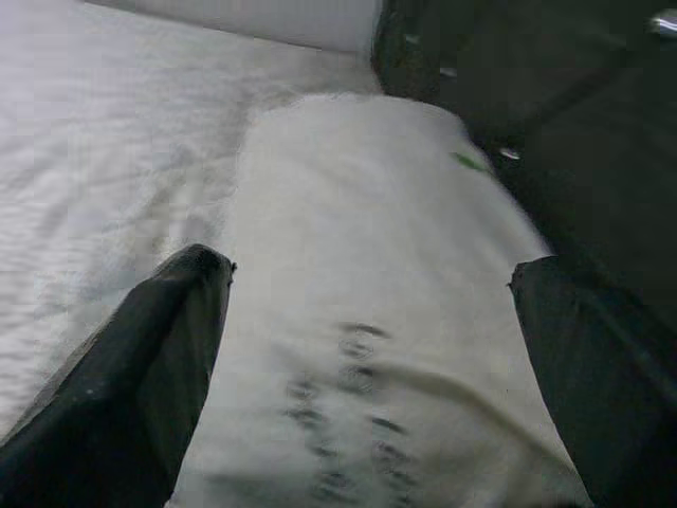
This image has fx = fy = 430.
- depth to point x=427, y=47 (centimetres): 83
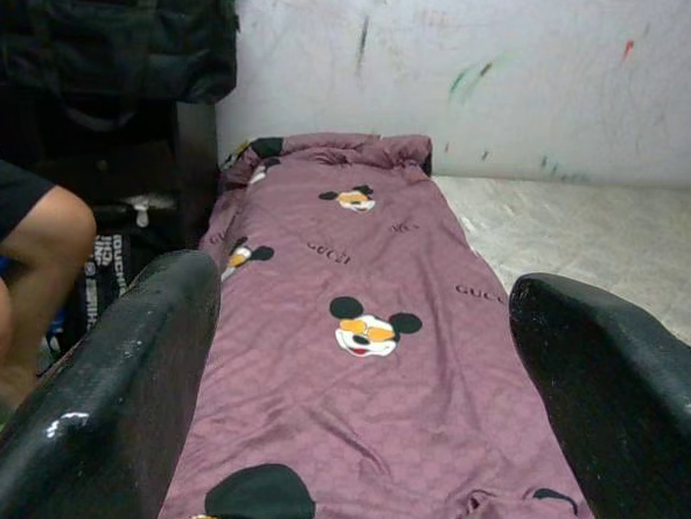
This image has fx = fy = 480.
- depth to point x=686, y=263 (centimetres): 104
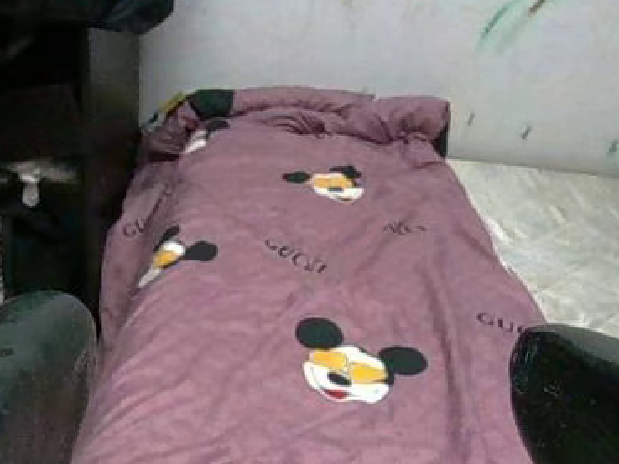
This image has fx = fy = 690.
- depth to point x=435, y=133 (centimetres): 133
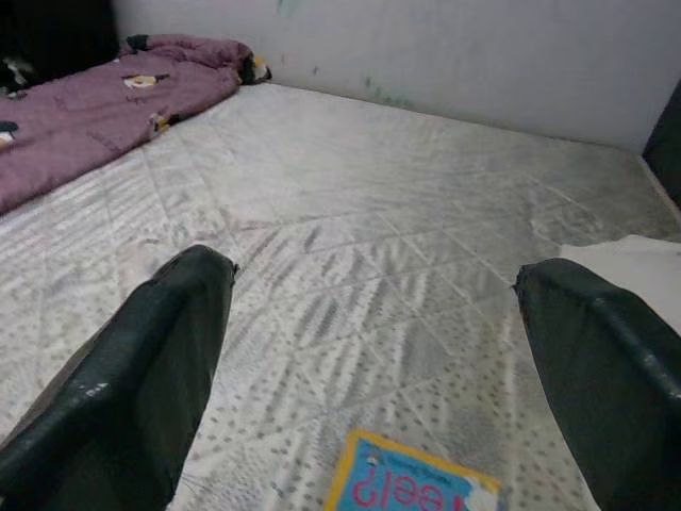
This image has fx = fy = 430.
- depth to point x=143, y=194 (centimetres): 86
